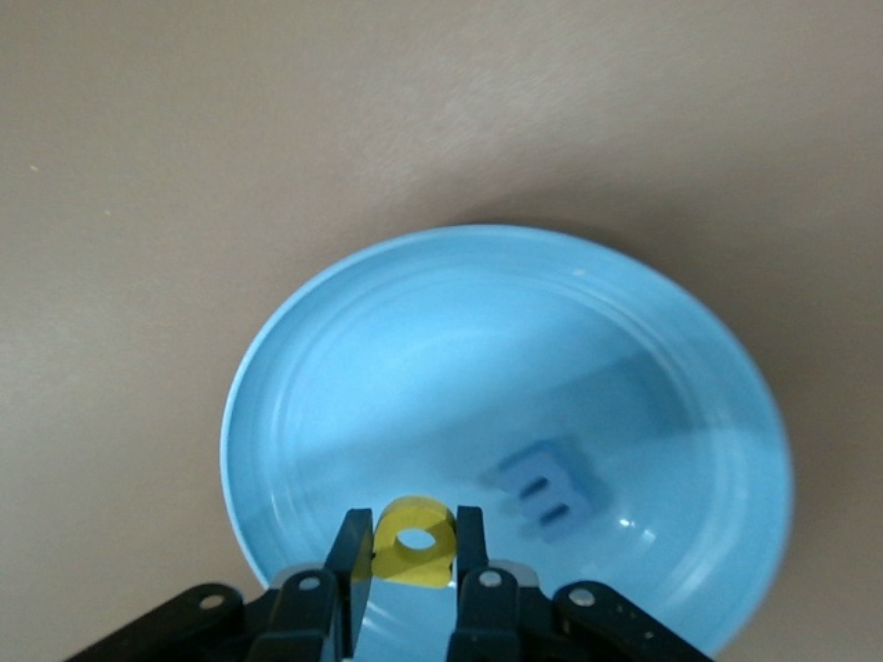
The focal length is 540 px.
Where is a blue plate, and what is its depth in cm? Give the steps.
Location: (451, 357)
Edges: (233, 381), (790, 467)
Apparent size = sqrt((790 - 233)^2 + (467 - 381)^2) = 564 px
Real size: about 18.2 cm
Depth = focal length * real size / apparent size = 540 * 18.2 / 564 = 17.4 cm
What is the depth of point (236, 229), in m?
0.196
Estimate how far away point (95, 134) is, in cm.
19.2
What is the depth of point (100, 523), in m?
0.246
